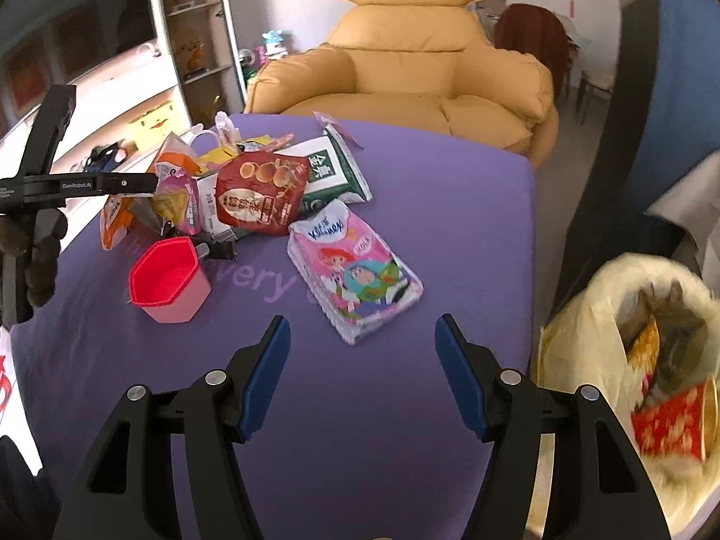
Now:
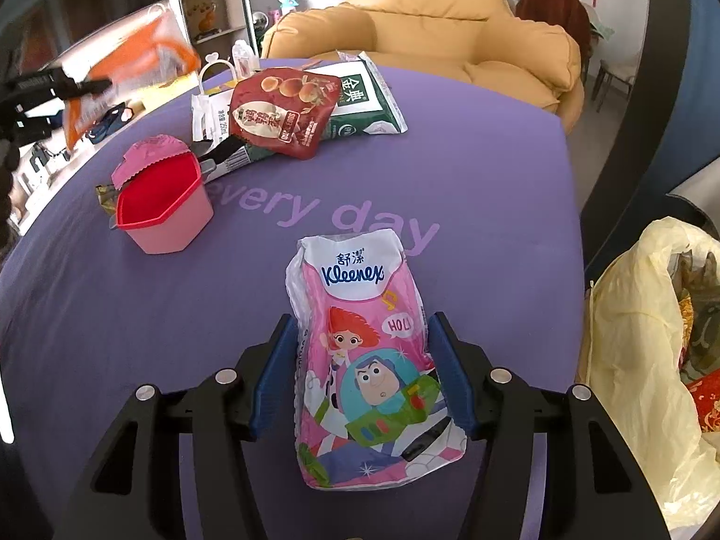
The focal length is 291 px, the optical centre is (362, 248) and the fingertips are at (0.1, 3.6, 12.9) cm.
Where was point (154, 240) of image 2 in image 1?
[165, 314]
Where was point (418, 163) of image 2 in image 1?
[381, 233]
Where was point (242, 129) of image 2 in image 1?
[227, 213]
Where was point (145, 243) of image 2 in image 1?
[155, 314]
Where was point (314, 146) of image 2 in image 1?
[291, 223]
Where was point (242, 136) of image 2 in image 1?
[228, 220]
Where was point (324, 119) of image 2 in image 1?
[296, 200]
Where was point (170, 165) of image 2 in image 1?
[172, 250]
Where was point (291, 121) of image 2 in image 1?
[268, 205]
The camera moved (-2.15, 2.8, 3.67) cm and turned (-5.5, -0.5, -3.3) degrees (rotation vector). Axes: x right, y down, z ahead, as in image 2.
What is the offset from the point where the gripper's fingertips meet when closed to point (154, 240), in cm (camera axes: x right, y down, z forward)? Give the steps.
Same point in image 1: (165, 314)
Lens distortion: too large to triangulate
Estimated depth ≈ 14.2 cm
Right of the camera ≈ -12.5 cm
Down from the camera ≈ -0.5 cm
From the fingertips = (right, down, depth) - fingertips = (-12.5, -0.5, 14.2) - (0.1, 3.6, 12.9) = (-12.6, -4.1, 1.3) cm
Would closing now pinch that exact spot? no
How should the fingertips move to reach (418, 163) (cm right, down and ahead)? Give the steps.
Same point in image 1: (381, 233)
Lens distortion: too large to triangulate
Estimated depth ≈ 20.1 cm
Right of the camera ≈ 4.1 cm
Down from the camera ≈ -6.1 cm
From the fingertips = (right, down, depth) - fingertips = (4.1, -6.1, 20.1) - (0.1, 3.6, 12.9) = (4.0, -9.7, 7.2) cm
Would closing now pinch that exact spot? no
